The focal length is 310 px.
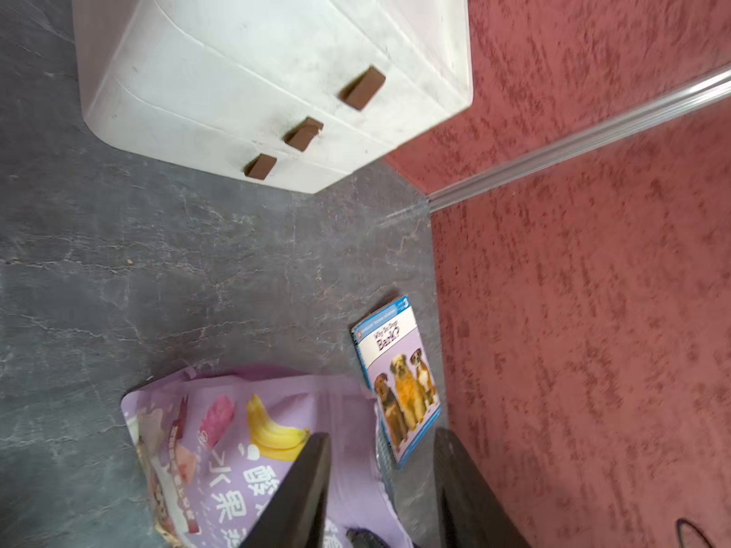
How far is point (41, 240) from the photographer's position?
0.797 ft

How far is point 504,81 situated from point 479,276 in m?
0.39

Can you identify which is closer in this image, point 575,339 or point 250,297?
point 250,297

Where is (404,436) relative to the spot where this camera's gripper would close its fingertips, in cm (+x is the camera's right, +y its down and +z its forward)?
(6.0, 20.5, 42.1)

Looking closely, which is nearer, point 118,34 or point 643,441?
point 118,34

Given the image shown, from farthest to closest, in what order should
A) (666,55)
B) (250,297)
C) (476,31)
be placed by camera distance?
1. (666,55)
2. (476,31)
3. (250,297)

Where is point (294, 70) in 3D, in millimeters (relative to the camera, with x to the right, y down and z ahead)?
(-53, -143, 233)

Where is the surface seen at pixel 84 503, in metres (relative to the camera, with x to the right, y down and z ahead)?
(-0.200, 0.154, 0.233)

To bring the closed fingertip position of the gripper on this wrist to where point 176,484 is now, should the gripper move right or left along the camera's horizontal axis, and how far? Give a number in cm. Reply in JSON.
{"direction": "left", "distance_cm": 12.5}

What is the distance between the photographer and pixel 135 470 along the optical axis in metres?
0.26

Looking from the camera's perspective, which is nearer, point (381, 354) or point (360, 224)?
point (381, 354)

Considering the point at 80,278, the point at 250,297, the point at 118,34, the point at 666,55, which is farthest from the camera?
the point at 666,55

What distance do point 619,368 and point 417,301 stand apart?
15.02 inches

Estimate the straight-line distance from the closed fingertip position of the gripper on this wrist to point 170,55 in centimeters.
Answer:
25.3

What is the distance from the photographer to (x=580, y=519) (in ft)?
1.73

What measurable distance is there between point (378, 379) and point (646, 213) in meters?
0.57

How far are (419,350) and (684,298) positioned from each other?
0.46 metres

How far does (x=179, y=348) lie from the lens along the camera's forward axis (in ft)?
0.98

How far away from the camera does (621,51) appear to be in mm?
463

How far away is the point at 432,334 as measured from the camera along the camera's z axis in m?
0.67

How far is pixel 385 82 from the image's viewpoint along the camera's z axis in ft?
0.85

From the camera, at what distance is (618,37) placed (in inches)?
17.45

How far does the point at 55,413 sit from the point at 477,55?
0.62 m

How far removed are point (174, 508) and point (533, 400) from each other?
2.046 feet

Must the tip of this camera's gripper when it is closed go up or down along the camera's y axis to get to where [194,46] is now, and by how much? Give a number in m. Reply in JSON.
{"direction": "up", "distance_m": 0.186}

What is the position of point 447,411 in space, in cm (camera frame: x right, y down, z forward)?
(17.9, 27.8, 66.0)

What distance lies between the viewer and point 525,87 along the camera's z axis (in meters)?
0.53
